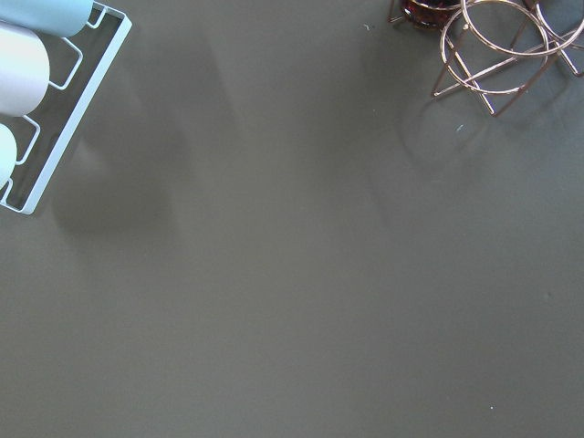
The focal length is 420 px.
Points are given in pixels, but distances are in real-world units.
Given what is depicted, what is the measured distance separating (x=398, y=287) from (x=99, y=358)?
280 mm

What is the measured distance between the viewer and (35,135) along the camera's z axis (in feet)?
1.39

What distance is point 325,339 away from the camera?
14.89 inches

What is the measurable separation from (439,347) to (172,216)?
10.66 inches

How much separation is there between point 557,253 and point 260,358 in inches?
10.99

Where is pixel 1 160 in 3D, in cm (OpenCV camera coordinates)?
(-22.2, -4.7, 32.2)

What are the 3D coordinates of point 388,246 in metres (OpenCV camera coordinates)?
(0.087, 0.023, 0.387)

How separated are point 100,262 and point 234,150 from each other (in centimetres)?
16.7

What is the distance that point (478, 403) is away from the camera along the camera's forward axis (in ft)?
1.18

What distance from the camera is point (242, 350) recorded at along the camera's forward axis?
382 mm

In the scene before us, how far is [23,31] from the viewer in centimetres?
33.1

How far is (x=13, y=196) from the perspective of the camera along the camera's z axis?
418 millimetres

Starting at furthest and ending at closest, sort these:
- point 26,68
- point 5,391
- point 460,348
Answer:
1. point 5,391
2. point 460,348
3. point 26,68

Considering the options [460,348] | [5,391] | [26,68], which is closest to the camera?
[26,68]

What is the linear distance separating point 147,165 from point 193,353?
185 mm

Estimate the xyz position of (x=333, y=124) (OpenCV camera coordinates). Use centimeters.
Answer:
(4.0, -9.3, 40.9)

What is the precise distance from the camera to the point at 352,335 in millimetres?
377

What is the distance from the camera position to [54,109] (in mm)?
430

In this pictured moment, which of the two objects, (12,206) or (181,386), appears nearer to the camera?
(181,386)

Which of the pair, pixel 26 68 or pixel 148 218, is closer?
pixel 26 68

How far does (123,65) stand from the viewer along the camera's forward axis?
43.6cm

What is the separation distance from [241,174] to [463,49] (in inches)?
9.71
